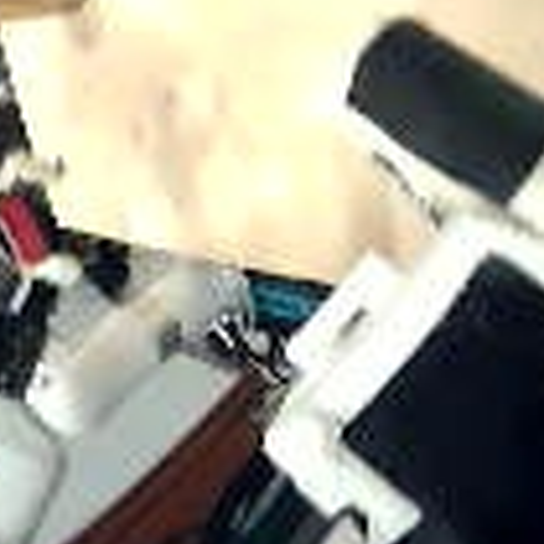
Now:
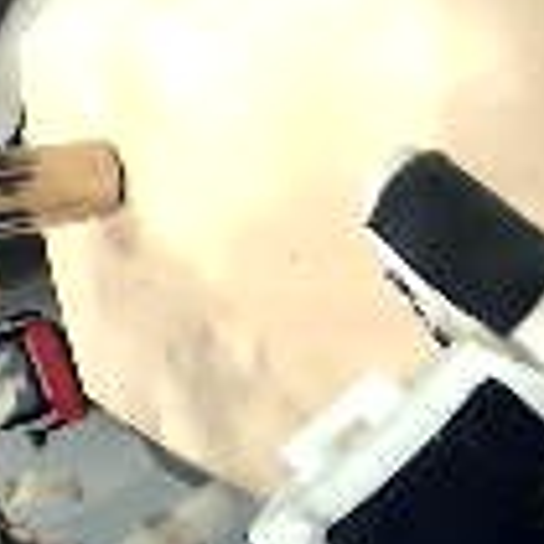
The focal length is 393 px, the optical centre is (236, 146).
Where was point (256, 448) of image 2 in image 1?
[216, 207]
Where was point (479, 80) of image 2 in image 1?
out of view
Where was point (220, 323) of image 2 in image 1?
[178, 81]
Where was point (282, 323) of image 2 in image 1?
[232, 59]
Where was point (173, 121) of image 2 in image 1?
out of view
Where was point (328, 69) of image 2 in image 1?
out of view
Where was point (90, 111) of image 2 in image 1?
out of view
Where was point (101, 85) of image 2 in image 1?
out of view
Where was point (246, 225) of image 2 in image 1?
out of view
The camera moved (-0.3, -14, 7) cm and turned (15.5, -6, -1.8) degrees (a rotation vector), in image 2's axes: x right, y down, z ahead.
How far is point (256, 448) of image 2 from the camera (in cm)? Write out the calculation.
Same point in image 1: (216, 207)
Lens distortion: too large to triangulate
Depth by eye ≈ 37.8 cm
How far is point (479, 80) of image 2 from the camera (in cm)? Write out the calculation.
Same point in image 1: out of view, so can't triangulate
Depth by eye ≈ 21.5 cm
